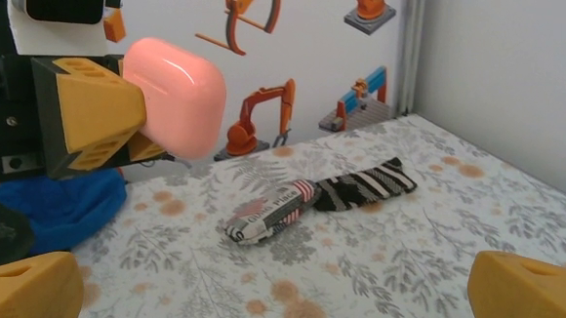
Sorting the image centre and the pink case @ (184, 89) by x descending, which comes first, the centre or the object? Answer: the centre
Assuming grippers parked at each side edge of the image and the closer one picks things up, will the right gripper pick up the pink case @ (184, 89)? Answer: no
